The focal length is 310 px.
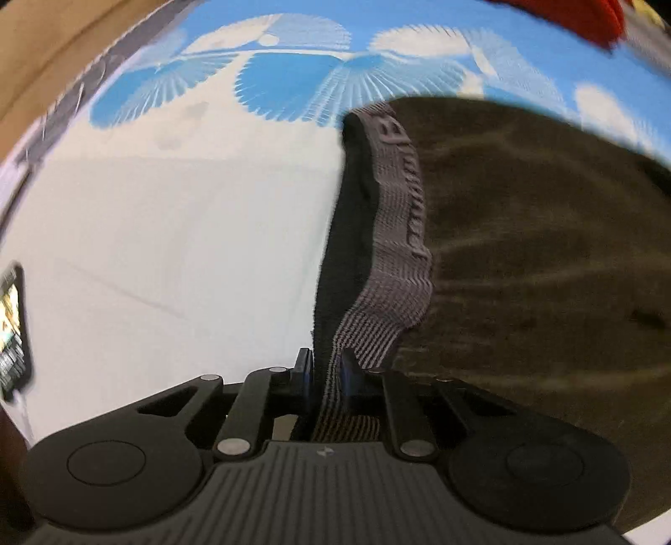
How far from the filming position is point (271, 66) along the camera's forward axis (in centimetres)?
32.4

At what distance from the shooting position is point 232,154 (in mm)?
271

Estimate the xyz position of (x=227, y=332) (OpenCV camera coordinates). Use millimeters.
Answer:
(-71, 36, 212)

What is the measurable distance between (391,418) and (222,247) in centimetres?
20.1

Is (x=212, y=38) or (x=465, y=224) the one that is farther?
(x=212, y=38)

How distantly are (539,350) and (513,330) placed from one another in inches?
0.92

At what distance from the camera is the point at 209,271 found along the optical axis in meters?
0.230

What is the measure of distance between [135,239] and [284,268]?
0.501 ft

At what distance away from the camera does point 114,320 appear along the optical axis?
224mm

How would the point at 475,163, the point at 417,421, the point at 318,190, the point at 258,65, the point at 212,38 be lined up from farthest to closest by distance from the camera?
the point at 212,38
the point at 258,65
the point at 318,190
the point at 475,163
the point at 417,421

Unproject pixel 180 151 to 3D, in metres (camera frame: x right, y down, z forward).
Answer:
(-0.156, -0.136, 0.283)

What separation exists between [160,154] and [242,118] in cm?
9.9

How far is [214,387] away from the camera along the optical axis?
0.089 metres

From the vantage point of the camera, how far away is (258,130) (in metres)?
0.280

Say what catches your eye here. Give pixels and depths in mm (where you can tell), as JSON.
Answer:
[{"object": "phone", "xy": [13, 331]}, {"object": "dark brown pants", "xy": [537, 252], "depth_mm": 178}, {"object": "bed", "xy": [168, 235], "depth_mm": 247}]

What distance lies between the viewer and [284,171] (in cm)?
25.7

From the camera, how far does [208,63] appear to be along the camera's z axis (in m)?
0.347

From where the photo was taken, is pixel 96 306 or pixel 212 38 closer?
pixel 96 306
